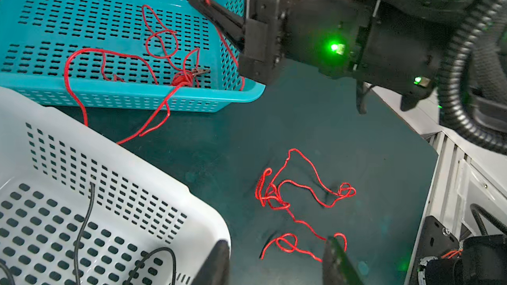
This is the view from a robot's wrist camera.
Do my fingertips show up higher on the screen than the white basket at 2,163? Nope
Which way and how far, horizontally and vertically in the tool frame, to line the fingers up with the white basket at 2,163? 265 mm to the left / 75 mm down
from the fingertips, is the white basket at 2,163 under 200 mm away Nope
